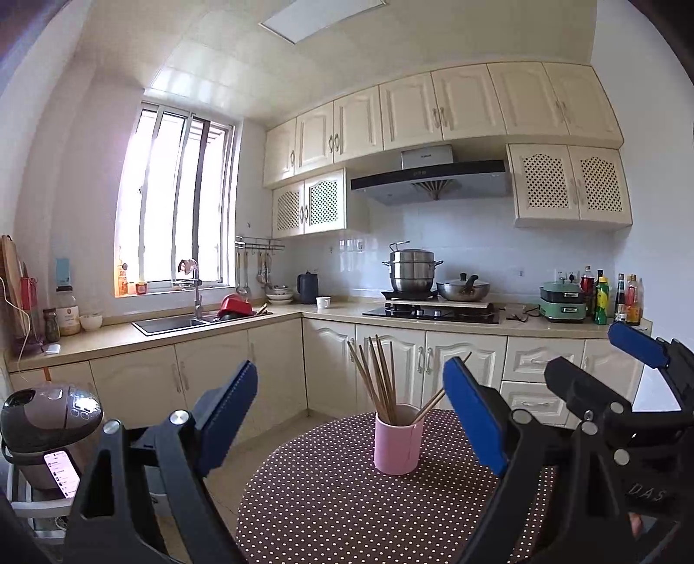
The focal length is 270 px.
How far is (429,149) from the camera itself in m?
1.568

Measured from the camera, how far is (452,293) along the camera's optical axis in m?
1.489

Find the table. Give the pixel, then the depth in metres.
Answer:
(330, 499), 0.325 metres

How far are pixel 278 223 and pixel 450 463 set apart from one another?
236.7 cm

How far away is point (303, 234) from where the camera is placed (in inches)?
88.08

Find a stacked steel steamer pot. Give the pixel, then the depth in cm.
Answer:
[411,271], 160.6 cm

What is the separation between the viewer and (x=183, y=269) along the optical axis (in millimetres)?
1622

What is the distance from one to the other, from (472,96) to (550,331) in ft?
5.046

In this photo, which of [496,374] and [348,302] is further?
[348,302]

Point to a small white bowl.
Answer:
(91, 322)

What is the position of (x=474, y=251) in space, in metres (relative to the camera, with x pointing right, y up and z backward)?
(0.921, 0.278, -1.807)

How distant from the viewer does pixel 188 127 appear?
1.658 metres

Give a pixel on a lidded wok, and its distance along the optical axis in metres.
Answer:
(463, 290), 1.440 metres

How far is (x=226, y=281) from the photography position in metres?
2.157

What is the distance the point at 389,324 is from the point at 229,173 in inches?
75.55

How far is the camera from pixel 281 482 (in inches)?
13.98

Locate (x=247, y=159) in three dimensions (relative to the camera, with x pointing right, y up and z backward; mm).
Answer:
(-947, 1207, -2138)

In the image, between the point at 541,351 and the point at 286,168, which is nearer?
the point at 541,351

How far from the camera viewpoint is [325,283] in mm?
2488

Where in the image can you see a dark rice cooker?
(48, 417)

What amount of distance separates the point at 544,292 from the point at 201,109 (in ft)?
9.863

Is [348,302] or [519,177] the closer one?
[519,177]

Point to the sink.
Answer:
(169,323)
